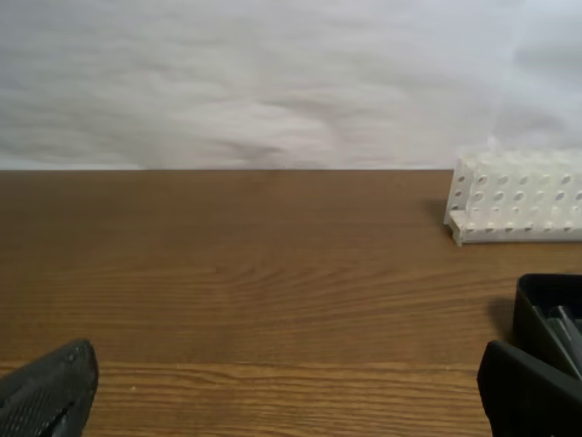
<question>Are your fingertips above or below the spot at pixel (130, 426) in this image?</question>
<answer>above</answer>
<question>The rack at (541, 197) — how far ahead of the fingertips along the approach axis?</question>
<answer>34cm</answer>
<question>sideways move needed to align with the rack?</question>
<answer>right by 26cm</answer>
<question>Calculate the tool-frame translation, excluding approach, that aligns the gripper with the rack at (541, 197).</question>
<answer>right by 26cm, down by 10cm</answer>
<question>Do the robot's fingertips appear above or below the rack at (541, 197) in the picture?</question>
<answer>below</answer>
